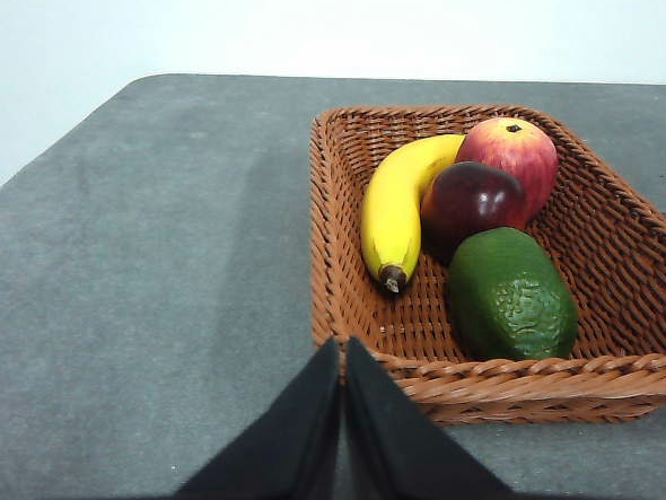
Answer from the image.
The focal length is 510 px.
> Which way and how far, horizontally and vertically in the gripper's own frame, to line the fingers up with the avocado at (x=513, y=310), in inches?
Move 3.1 in right and 1.9 in down.
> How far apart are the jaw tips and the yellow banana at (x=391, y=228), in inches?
The yellow banana at (x=391, y=228) is 7.1 in away.
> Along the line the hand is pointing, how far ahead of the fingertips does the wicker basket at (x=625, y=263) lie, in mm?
158 mm.
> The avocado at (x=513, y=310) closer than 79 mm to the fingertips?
no
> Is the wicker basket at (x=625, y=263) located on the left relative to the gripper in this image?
no
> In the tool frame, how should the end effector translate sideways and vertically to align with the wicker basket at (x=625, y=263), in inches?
Go 6.2 in right and 1.9 in down.
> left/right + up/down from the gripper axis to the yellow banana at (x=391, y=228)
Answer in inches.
You'd move 1.1 in right and 1.3 in down.
